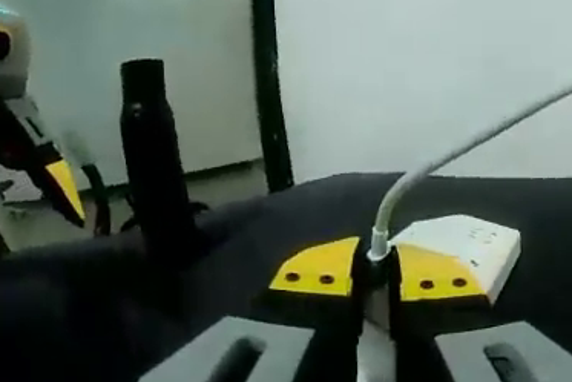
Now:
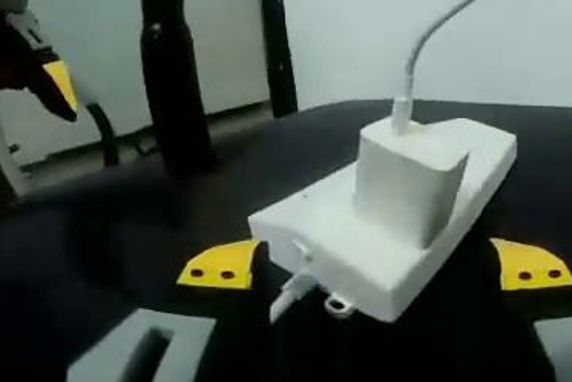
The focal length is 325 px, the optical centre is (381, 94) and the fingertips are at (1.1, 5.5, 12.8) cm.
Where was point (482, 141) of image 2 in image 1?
[479, 247]
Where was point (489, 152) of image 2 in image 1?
[489, 258]
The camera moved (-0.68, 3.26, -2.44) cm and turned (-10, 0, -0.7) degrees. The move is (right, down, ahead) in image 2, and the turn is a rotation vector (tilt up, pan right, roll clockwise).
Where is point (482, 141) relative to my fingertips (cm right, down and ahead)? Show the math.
Same point in image 1: (479, 247)
Lens distortion: too large to triangulate
Depth by eye ~ 25.0 cm
Right of the camera ~ 8.1 cm
Down from the camera ~ 3.8 cm
From the fingertips = (right, down, depth) - fingertips = (8.1, 3.8, 25.0) - (1.1, 5.5, 12.8) = (7.0, -1.7, 12.2) cm
If I closed now, would that point be between the fingertips? no
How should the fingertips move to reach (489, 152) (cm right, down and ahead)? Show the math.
Same point in image 1: (489, 258)
Lens distortion: too large to triangulate
Depth by eye ~ 23.2 cm
Right of the camera ~ 8.2 cm
Down from the camera ~ 4.4 cm
From the fingertips = (right, down, depth) - fingertips = (8.2, 4.4, 23.2) - (1.1, 5.5, 12.8) = (7.1, -1.1, 10.4) cm
If I closed now, would that point be between the fingertips? no
